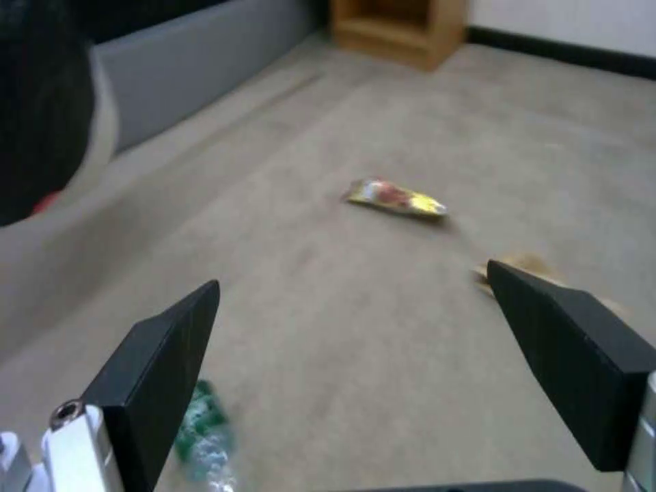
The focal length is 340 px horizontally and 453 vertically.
Next, the distance between the bottle at <205, 431> and the point at <586, 338>.
a: 70.5 cm
b: 296.1 cm
c: 34.4 cm
d: 144.5 cm
Answer:
c
From this vantage point, how far off is the snack wrapper at <397, 198>?
a: 38.9 cm
b: 105.9 cm
c: 64.1 cm
d: 174.8 cm
Answer:
c
camera to the bottle at <205, 431> distance pls
a: 34.1 cm
b: 70.6 cm
c: 16.5 cm
d: 146.1 cm
Answer:
a
